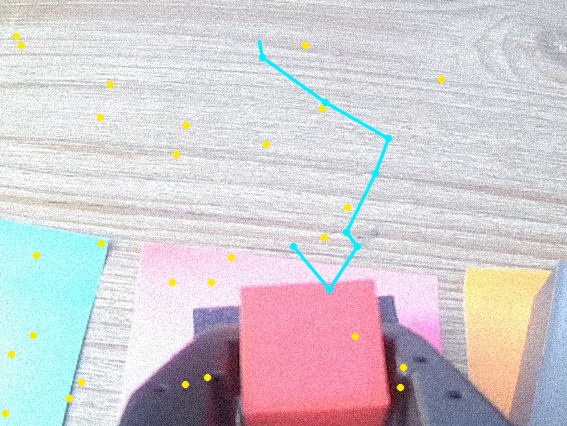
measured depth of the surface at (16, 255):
247 millimetres
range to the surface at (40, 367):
219 millimetres
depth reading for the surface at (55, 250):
249 millimetres
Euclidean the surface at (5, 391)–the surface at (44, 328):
34 millimetres
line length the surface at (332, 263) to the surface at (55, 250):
124 millimetres
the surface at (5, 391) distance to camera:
212 millimetres
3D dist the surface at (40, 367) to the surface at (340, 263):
135 millimetres
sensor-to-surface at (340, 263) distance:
248 millimetres
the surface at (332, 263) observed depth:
249 millimetres
